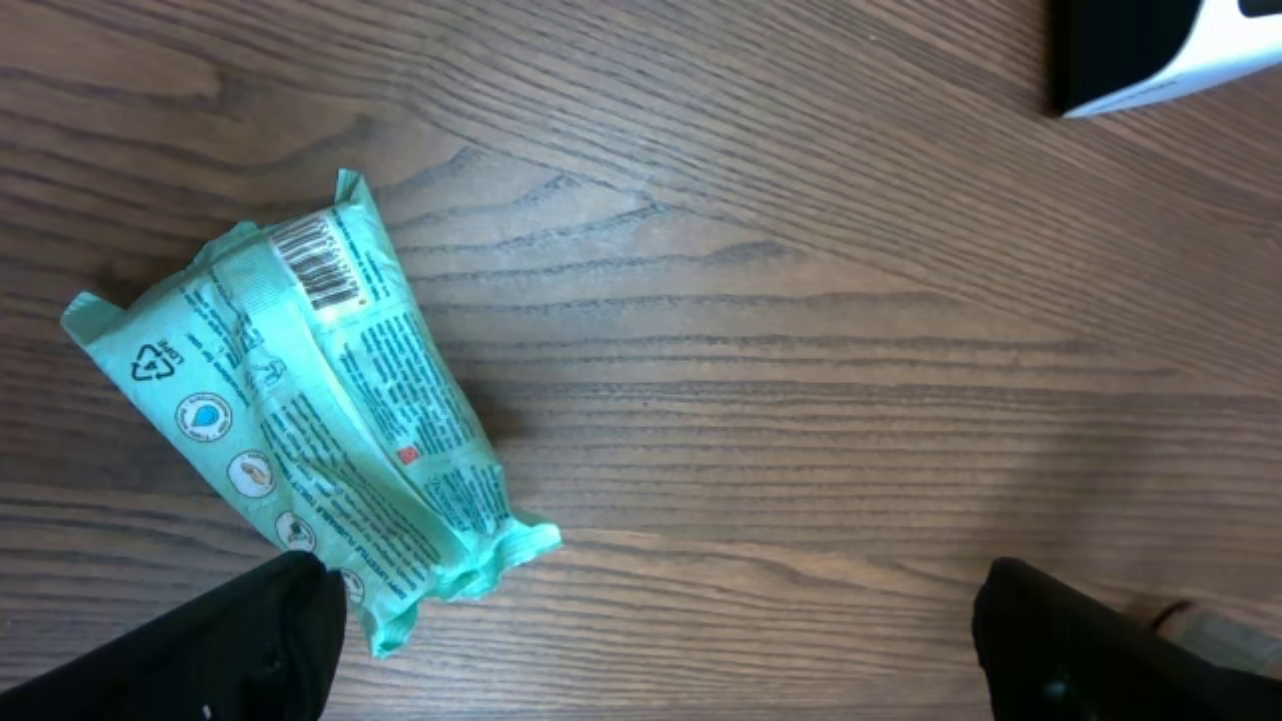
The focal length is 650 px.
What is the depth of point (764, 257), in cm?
24.4
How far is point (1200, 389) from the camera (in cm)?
35.2
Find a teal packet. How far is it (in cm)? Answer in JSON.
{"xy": [269, 353], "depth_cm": 16.4}
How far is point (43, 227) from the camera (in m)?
0.168
